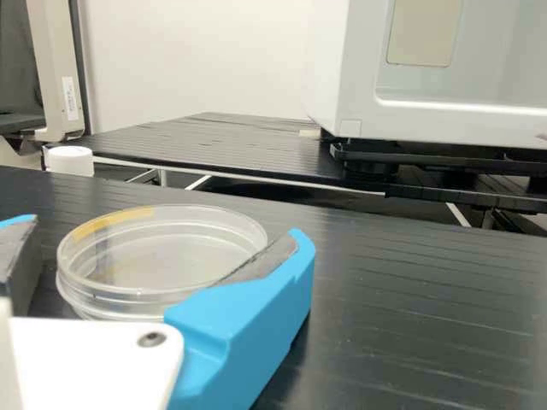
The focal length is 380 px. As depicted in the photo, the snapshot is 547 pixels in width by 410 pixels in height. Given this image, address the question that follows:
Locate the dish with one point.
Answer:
(162,260)

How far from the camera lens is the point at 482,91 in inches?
13.31

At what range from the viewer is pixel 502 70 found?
329mm

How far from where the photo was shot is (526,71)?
1.069 feet

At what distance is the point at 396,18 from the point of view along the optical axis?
32.1 centimetres

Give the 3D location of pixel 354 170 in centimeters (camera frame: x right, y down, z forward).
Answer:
(5.2, -2.2, 24.8)

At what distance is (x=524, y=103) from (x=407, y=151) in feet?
0.572

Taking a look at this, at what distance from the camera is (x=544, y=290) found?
130 mm

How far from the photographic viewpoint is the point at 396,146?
0.239 metres

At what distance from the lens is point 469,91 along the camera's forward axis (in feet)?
1.114

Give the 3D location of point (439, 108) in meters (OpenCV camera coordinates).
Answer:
(0.094, -0.054, 0.219)

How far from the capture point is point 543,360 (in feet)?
0.324
